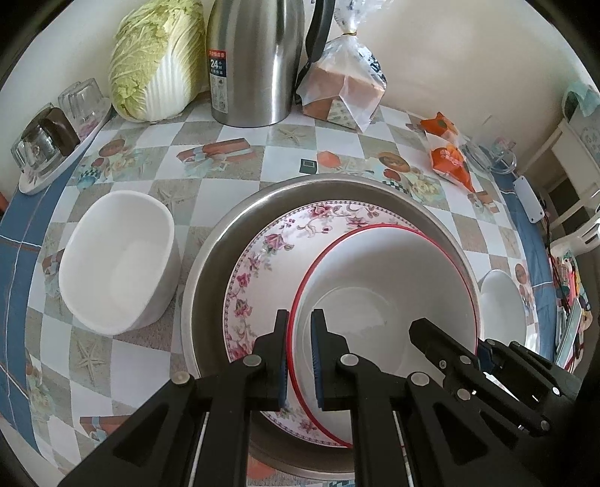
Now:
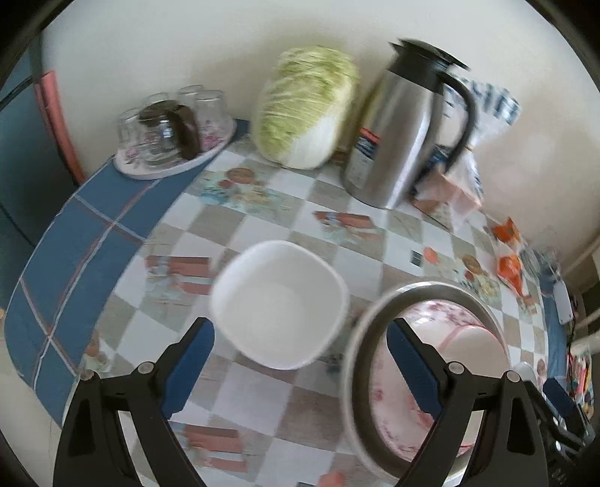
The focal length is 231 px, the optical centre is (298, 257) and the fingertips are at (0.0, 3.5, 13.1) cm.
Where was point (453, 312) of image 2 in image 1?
[357, 214]
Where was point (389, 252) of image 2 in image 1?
[268, 167]
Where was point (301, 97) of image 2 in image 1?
[136, 49]
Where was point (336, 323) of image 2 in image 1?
[165, 260]
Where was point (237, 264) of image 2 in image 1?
[74, 235]
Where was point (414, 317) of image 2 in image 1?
[287, 231]
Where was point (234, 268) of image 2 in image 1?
[71, 241]
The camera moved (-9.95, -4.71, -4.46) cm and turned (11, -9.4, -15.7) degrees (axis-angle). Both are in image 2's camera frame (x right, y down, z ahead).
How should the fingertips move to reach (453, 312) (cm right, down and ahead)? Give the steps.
Same point in image 1: (357, 214)
Lens distortion: too large to triangulate
Depth ≈ 22.0 cm
Right of the camera ≈ 18.2 cm
Down from the camera ≈ 6.4 cm
From the fingertips = (right, down, depth) − fingertips = (18.2, 6.4, 22.0) − (0.0, 3.5, 13.1) = (18.2, 2.9, 8.9) cm
Is that point where the fingertips would close? no
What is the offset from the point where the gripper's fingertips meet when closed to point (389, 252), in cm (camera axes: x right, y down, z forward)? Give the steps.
Same point in image 1: (268, 167)
Lens distortion: too large to triangulate
Depth ≈ 31.4 cm
Right of the camera ≈ 13.0 cm
Down from the camera ≈ -0.7 cm
From the fingertips = (right, down, depth) − fingertips = (13.0, -0.7, 31.4) − (0.0, 3.5, 13.1) = (13.0, -4.2, 18.3) cm
Is that point where the fingertips would close? no
